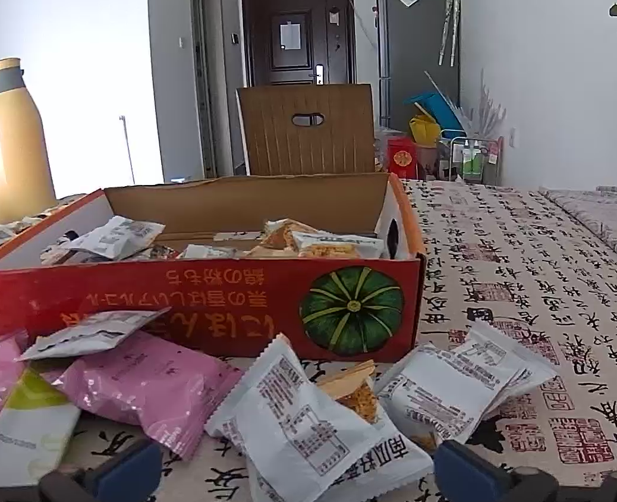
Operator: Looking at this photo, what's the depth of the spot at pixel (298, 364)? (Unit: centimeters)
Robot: 19.4 centimeters
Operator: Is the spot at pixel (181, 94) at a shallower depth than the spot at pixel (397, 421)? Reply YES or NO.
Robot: NO
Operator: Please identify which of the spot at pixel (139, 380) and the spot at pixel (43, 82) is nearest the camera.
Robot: the spot at pixel (139, 380)
